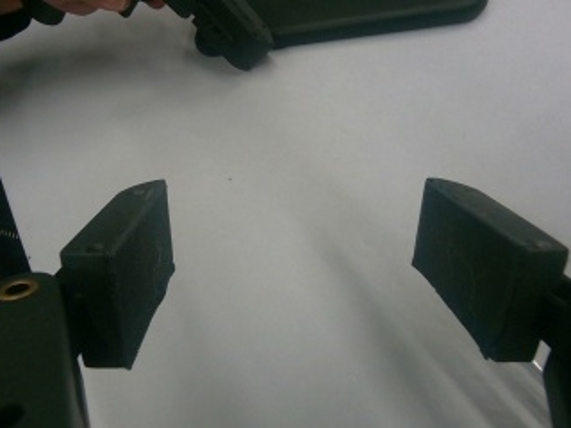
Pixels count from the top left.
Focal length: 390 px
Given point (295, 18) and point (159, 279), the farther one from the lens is point (295, 18).
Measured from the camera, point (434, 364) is 0.140 meters away.
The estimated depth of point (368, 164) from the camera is 0.181 meters.
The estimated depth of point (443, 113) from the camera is 0.184 meters.
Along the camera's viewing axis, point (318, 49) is 0.221 meters out.
